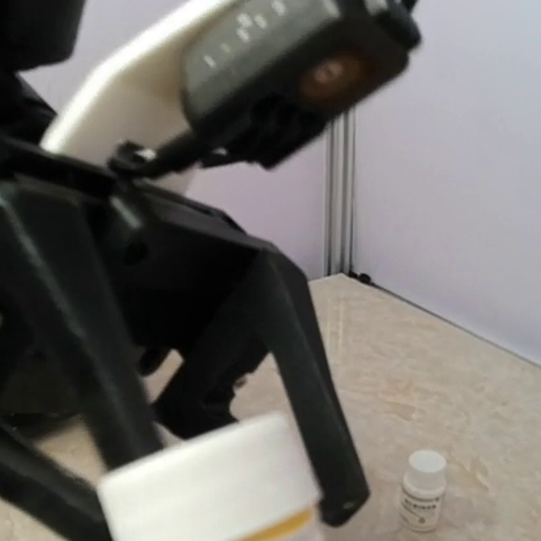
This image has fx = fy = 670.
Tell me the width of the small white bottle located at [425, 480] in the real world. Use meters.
I'd say 0.031 meters.
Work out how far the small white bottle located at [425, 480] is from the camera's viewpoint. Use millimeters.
Estimated at 480 millimeters.
